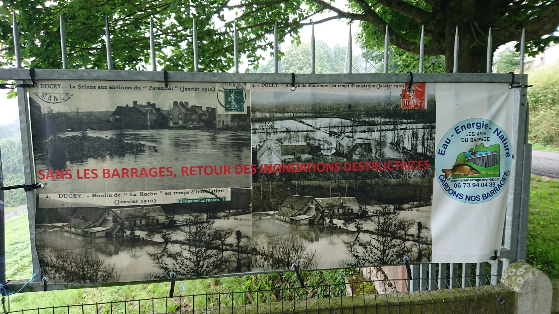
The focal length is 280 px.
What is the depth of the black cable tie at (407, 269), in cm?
245.5
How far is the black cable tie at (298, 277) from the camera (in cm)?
236.9
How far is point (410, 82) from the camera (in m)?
2.35
